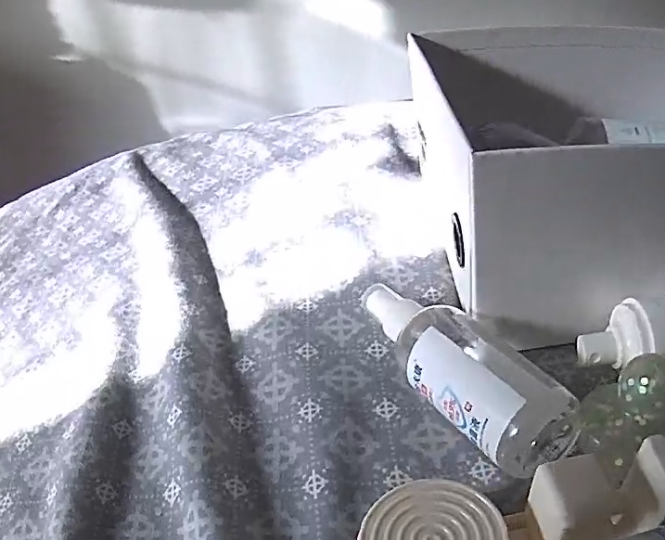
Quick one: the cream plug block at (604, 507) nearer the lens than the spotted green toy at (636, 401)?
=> Yep
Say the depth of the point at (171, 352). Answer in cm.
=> I'd say 28.5 cm.
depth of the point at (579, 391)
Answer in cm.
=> That's 24.3 cm.
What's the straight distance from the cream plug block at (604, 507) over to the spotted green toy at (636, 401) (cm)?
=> The distance is about 6.0 cm.
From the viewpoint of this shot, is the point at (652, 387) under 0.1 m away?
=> Nope
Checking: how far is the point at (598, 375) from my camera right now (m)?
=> 0.249 m from the camera.
